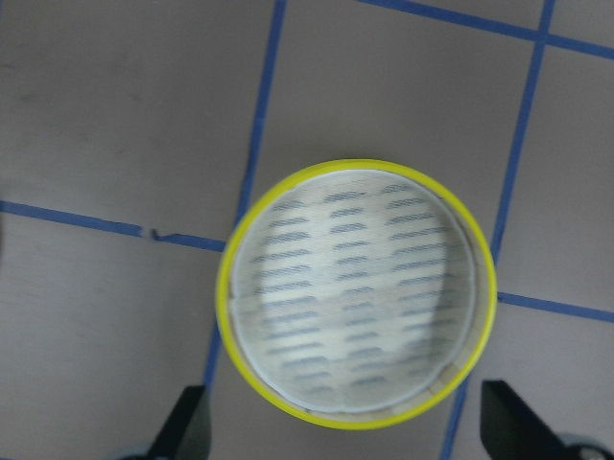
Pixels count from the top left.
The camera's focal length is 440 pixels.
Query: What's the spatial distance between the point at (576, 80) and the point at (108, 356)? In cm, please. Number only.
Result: 50.1
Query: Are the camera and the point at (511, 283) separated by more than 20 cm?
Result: Yep
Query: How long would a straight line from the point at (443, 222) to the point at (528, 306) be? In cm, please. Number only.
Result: 12.8
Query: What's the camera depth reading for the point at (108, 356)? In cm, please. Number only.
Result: 40.8
